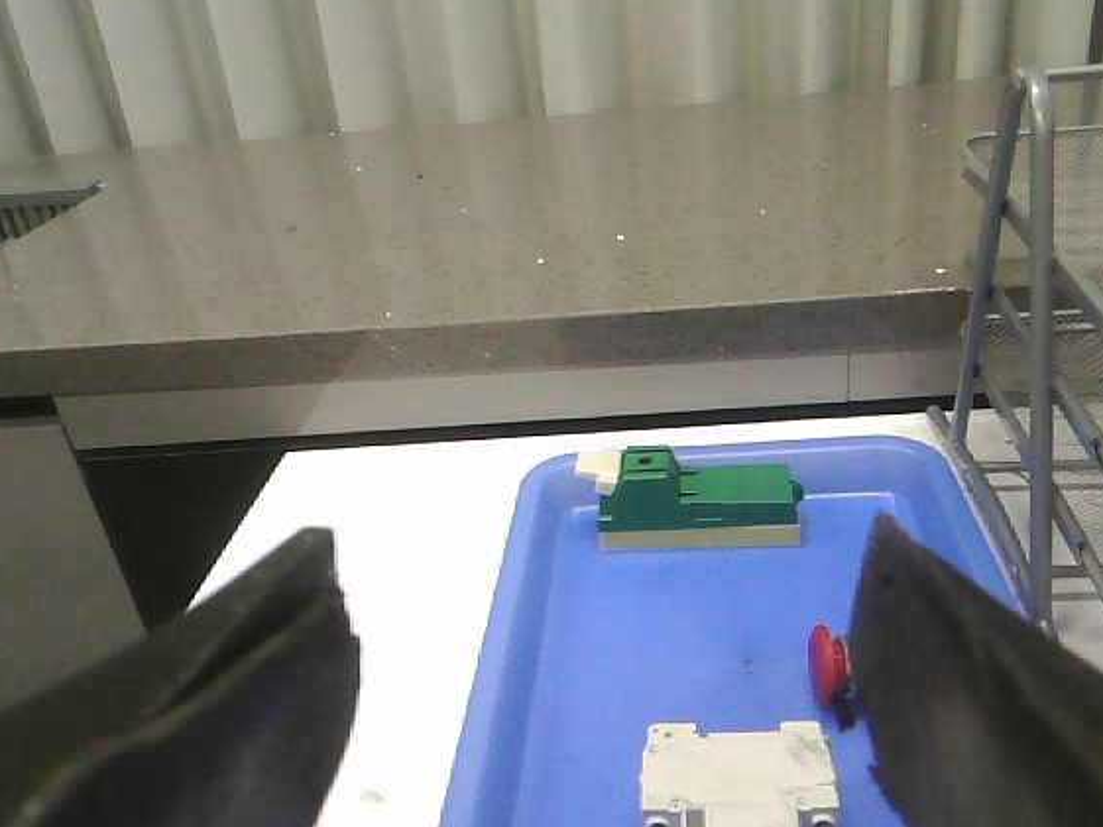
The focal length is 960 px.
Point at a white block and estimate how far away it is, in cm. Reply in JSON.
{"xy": [744, 792], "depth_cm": 37.8}
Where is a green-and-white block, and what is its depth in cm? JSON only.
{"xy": [700, 501], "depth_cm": 56.1}
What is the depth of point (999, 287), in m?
0.539
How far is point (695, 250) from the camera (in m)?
0.758
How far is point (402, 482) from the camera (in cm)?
67.6
